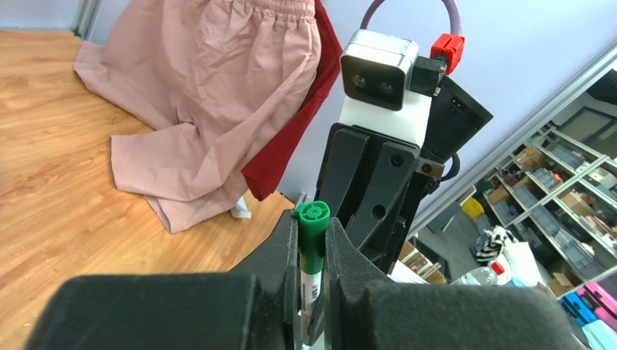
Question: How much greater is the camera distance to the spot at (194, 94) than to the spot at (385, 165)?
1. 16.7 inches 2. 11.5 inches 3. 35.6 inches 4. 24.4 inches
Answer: 1

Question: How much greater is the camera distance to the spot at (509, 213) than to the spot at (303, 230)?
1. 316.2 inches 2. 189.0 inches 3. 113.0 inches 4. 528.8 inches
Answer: 2

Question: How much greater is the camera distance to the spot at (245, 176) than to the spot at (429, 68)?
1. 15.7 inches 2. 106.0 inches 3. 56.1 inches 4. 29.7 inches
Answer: 1

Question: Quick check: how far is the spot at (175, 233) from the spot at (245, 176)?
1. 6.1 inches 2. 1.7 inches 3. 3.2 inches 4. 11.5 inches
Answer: 1

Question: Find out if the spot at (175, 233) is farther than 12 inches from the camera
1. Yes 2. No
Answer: 1

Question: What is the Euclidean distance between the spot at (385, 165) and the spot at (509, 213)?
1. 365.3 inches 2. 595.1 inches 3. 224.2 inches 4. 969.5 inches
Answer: 3

